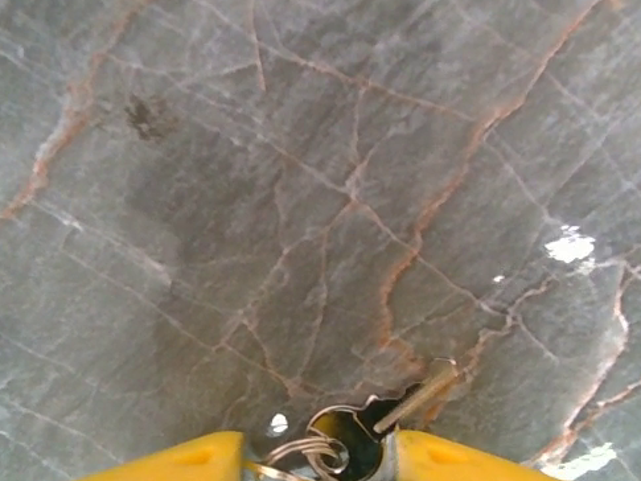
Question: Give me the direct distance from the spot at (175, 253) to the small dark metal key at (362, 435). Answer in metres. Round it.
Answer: 0.04 m

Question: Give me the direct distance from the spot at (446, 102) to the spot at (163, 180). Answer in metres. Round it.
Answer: 0.04 m

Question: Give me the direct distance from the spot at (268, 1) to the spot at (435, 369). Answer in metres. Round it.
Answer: 0.06 m

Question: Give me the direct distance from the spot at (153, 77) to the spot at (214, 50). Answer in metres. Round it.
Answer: 0.01 m

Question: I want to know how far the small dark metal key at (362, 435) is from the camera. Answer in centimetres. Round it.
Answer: 9 cm

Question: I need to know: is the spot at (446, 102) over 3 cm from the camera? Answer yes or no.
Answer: yes

